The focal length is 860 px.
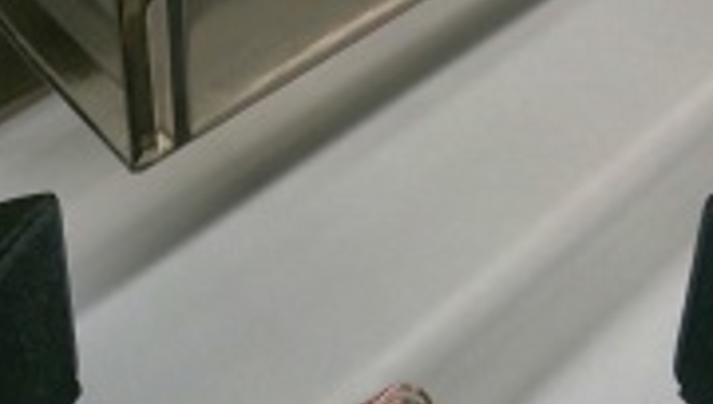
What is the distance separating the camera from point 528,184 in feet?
0.644

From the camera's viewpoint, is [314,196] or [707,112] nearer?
[314,196]

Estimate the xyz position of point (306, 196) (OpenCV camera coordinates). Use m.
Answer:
(-0.011, -0.001, 0.188)

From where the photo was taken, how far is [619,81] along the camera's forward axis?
0.720 feet

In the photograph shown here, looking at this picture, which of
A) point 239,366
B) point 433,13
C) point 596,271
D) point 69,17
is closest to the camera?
point 69,17

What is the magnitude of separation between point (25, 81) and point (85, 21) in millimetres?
99

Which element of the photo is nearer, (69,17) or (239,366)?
(69,17)

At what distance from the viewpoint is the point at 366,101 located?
0.207 m

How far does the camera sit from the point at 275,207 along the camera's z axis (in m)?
0.185

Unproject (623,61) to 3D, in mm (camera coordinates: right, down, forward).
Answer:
(67, -35, 224)

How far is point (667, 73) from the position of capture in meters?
0.223

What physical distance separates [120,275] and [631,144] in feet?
0.398

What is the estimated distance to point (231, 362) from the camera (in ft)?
0.532

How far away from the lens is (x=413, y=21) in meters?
0.225

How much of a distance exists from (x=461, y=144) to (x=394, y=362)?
2.32 inches

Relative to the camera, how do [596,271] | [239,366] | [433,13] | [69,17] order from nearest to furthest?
[69,17]
[239,366]
[596,271]
[433,13]

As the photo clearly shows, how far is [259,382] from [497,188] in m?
0.071

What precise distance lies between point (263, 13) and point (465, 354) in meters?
0.092

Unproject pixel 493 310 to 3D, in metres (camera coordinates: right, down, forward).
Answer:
(0.028, 0.022, 0.175)

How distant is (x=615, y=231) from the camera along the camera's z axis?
0.627ft

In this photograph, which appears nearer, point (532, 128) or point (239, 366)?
point (239, 366)

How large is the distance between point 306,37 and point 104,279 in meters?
0.082

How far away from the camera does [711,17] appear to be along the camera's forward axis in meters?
0.237
